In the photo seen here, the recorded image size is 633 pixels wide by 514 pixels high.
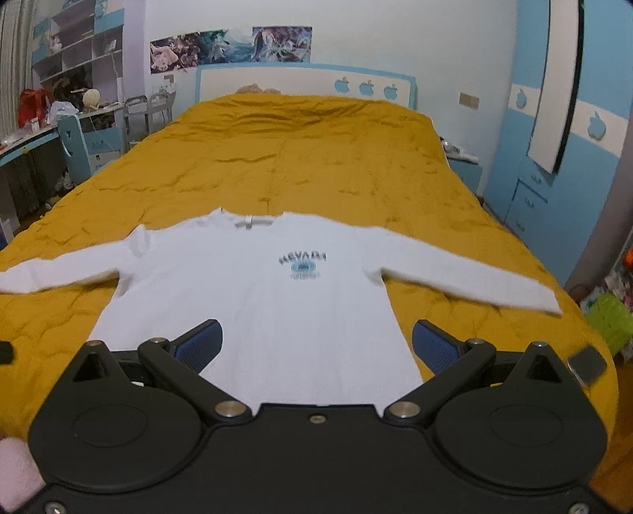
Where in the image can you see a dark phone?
[590, 366]

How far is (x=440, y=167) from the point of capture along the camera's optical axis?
3.978ft

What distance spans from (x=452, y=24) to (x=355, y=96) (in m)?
0.939

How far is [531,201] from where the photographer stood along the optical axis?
1.518 metres

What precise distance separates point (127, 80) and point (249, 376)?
212.4 centimetres

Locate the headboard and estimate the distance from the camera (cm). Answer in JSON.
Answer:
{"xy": [305, 81], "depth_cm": 165.6}

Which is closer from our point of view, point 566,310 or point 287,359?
point 287,359

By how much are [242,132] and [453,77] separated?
58.62 inches

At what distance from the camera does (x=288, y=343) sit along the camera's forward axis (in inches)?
15.17

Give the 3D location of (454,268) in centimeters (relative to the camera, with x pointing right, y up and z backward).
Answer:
(27.6, -2.4, -55.0)

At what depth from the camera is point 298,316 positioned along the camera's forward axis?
43.1cm

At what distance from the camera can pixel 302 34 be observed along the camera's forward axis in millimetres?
1504

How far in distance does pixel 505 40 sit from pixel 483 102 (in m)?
0.587

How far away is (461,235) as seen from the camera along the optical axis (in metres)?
0.690

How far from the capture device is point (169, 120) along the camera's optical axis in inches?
65.54

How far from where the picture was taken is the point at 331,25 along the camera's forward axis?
146.5cm

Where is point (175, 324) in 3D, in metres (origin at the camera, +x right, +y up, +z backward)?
(-0.207, -0.099, -0.388)

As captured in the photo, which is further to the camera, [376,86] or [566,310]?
[376,86]
